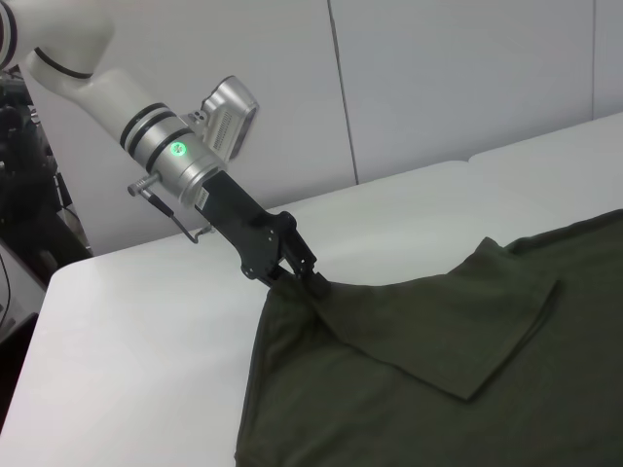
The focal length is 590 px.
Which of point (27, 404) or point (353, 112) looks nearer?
point (27, 404)

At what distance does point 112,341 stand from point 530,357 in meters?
0.411

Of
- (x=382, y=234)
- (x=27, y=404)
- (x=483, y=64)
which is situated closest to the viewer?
(x=27, y=404)

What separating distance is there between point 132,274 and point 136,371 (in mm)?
216

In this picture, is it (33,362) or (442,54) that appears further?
(442,54)

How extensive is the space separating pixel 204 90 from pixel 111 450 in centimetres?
49.5

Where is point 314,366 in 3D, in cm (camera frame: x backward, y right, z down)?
(-51.0, -0.2, 11.3)

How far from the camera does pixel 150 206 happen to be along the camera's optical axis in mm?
860

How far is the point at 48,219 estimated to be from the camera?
1.668 metres

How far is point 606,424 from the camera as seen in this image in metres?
0.393

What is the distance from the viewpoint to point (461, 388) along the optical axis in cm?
45.0

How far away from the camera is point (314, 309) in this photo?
56.5 centimetres

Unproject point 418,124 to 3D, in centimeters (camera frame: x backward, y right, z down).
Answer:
(-88.8, 15.1, -16.7)

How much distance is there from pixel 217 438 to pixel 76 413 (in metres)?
0.149

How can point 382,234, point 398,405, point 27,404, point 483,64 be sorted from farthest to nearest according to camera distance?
1. point 483,64
2. point 382,234
3. point 27,404
4. point 398,405

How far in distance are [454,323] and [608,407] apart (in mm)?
146

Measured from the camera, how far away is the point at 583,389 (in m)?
0.425

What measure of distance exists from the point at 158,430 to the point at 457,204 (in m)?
0.454

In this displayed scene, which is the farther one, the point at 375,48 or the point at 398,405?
the point at 375,48

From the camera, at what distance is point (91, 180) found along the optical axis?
829 millimetres

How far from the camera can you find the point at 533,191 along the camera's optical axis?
741mm

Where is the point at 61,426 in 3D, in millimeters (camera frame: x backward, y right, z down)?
(-511, -219, 164)

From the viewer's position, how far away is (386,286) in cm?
59.5
